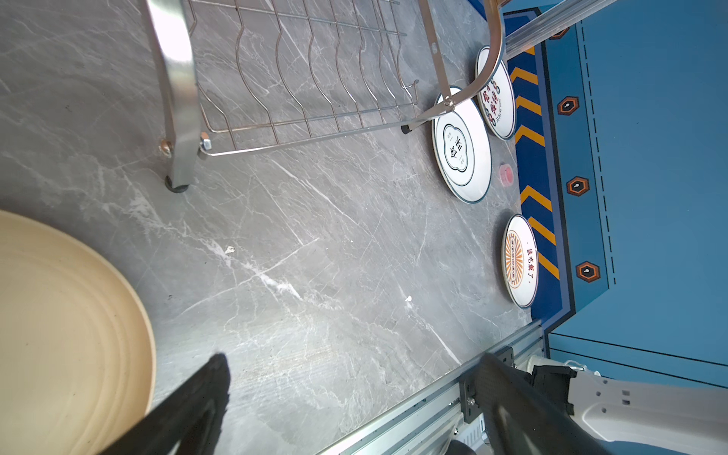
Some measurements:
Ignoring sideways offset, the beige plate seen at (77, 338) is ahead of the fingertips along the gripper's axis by 58 millimeters.
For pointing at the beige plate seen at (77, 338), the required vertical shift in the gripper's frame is down.
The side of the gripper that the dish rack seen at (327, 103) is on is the left.
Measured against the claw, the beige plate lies left.
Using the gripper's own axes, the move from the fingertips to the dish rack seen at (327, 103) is 29 millimeters left, 71 millimeters up and 273 millimeters forward.
